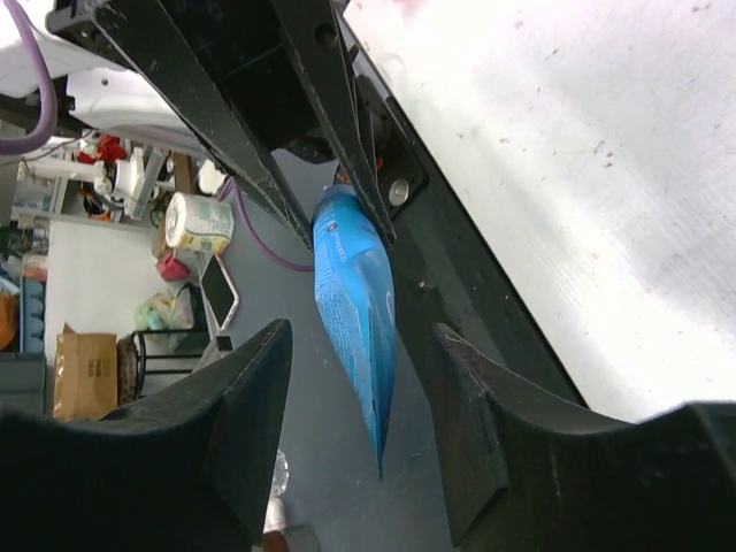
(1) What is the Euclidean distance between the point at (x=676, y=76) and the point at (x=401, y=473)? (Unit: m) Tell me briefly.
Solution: 0.409 m or so.
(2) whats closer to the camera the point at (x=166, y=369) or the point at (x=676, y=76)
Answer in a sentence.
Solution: The point at (x=676, y=76) is nearer the lens.
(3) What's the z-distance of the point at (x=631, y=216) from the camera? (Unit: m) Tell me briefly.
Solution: 0.314 m or so.
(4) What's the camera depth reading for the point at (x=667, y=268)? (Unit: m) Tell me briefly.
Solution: 0.294 m from the camera.
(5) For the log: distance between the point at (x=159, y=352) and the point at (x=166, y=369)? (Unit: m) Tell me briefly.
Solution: Around 0.097 m.
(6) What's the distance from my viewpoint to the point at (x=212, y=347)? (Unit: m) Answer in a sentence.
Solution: It's roughly 0.826 m from the lens.
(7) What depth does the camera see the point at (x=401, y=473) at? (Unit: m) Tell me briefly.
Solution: Looks like 0.460 m.
